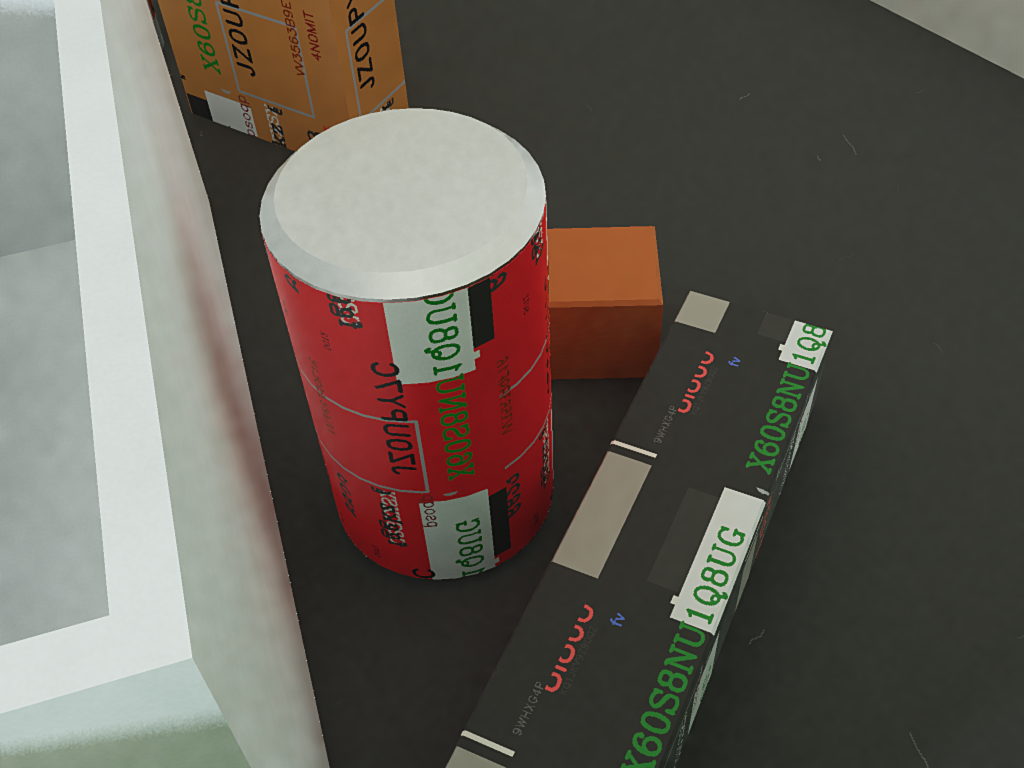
[INFO] camera-to-point at (x=116, y=446) distance: 15.3 centimetres
[INFO] deeper object, the can at (x=421, y=333) vs the cube at (x=603, y=302): The cube
[INFO] the point at (x=478, y=761)–the can at (x=421, y=333) distance: 9.9 centimetres
[INFO] measured depth of the point at (x=478, y=761): 26.3 centimetres
